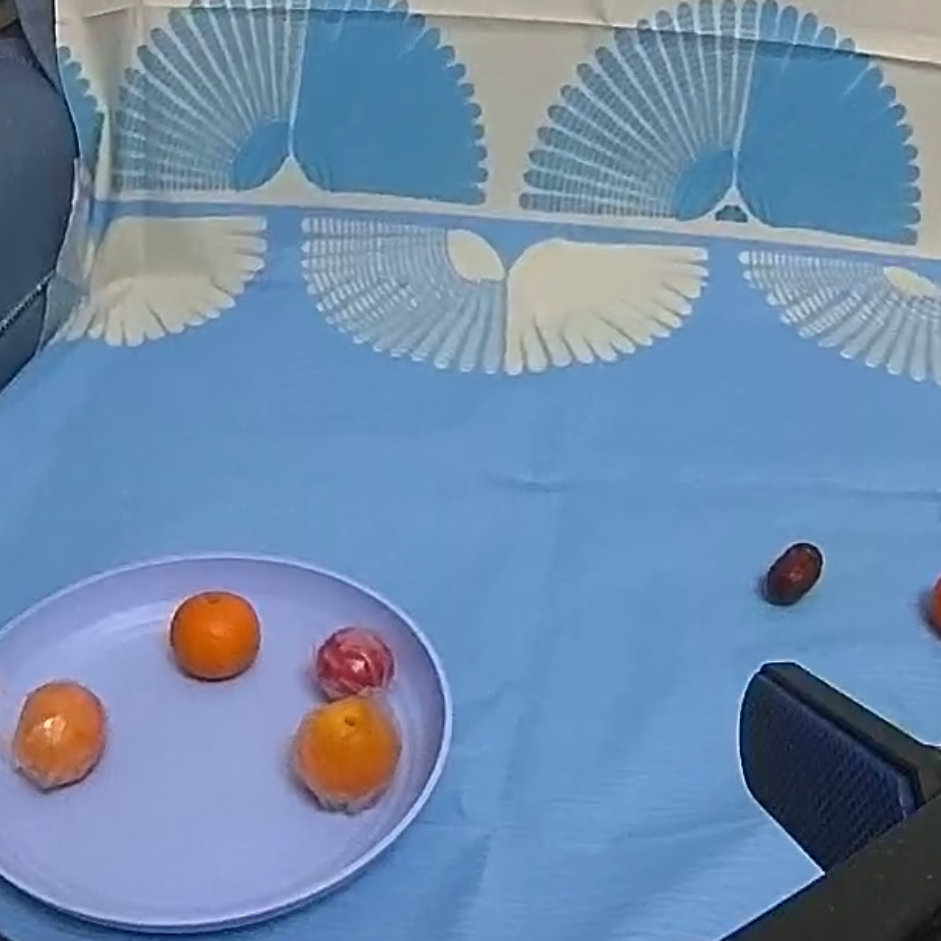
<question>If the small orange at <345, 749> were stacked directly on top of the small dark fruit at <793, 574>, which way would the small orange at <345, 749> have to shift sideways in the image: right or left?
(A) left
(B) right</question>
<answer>(B) right</answer>
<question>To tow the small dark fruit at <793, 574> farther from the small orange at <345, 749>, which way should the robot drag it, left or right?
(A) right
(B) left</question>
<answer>(A) right</answer>
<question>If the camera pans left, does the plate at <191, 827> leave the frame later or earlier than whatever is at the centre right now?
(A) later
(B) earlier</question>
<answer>(A) later</answer>
